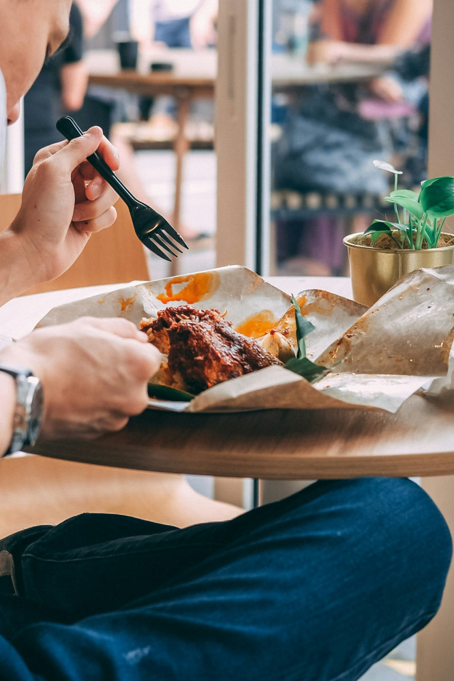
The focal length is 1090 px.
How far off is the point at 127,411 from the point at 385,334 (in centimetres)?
29

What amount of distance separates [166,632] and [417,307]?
0.39m

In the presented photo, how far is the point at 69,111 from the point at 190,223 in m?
1.27

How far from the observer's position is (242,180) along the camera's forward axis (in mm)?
2012

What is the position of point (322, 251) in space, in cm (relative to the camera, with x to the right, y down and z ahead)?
(29, -27, 330)

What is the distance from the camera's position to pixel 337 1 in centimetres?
415

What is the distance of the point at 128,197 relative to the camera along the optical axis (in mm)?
1223

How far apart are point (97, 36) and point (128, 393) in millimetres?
9144

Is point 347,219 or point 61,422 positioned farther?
point 347,219

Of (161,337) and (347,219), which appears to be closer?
(161,337)

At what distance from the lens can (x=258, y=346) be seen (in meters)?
0.99

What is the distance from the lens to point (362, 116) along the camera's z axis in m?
3.60

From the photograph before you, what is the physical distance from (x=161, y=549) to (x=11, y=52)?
472 mm

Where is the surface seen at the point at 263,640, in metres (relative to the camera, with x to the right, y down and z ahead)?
(0.03, 0.22, 0.81)

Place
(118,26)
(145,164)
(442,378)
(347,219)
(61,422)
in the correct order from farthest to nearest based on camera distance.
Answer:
(118,26) > (145,164) > (347,219) > (442,378) > (61,422)

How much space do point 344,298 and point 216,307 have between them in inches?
5.5

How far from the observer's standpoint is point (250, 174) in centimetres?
202

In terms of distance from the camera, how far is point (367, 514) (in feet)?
2.99

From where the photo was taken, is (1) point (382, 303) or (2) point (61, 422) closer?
(2) point (61, 422)

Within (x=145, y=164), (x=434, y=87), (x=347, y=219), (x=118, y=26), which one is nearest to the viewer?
(x=434, y=87)

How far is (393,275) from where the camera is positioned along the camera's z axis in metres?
1.17

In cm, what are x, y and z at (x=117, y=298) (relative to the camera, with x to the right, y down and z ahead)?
(-11, -4, 113)

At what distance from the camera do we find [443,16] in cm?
150
